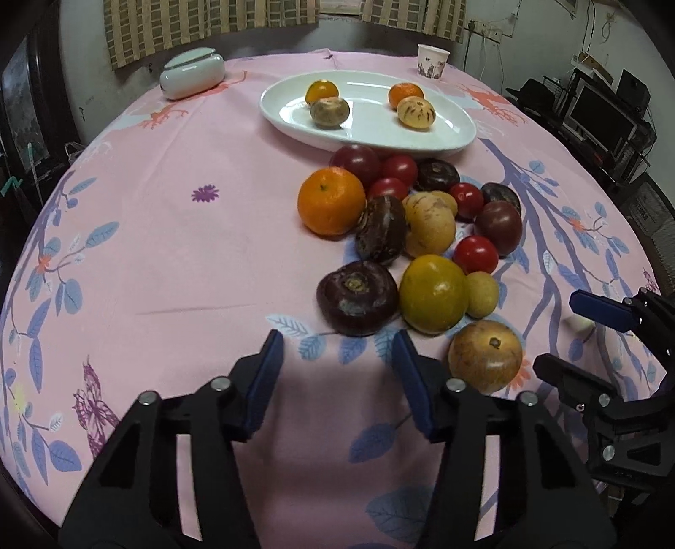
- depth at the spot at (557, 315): 0.144 meters
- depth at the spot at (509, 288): 0.156 meters
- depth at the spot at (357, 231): 0.159 meters
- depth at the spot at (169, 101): 0.350 meters
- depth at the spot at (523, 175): 0.252 meters
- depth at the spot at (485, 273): 0.141 meters
